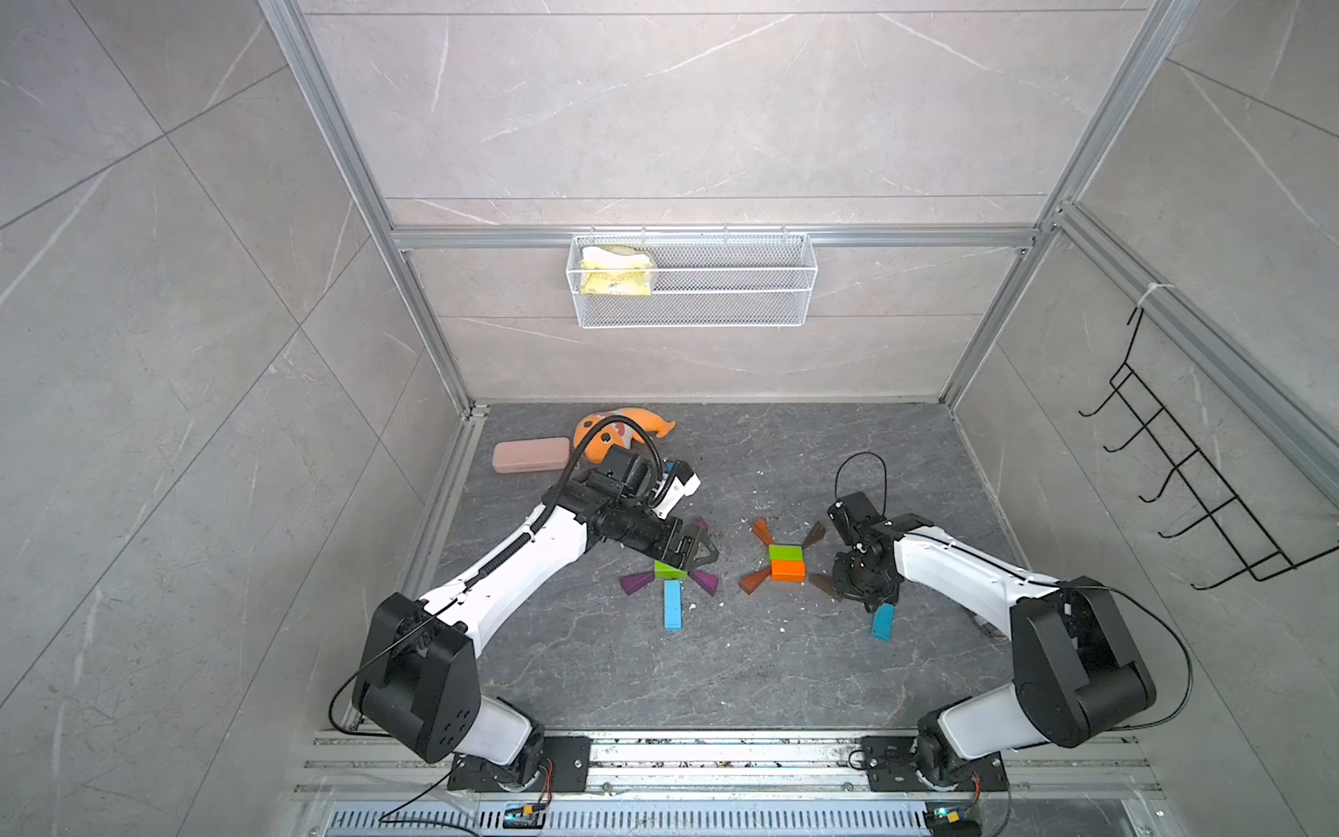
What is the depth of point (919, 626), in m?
0.888
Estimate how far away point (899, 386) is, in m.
1.245
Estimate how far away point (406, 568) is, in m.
1.012
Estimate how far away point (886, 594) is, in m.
0.797
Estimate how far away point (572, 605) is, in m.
0.911
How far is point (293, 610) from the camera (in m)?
0.734
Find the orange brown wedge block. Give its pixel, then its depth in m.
(759, 528), 0.988 m
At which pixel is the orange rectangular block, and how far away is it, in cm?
(782, 570), 91.7 cm
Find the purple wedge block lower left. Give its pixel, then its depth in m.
(630, 582), 0.919 m
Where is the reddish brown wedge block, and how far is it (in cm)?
(750, 582), 91.2 cm
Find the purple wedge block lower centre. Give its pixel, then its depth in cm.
(710, 583), 92.0 cm
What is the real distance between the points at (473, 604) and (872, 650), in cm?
68.0
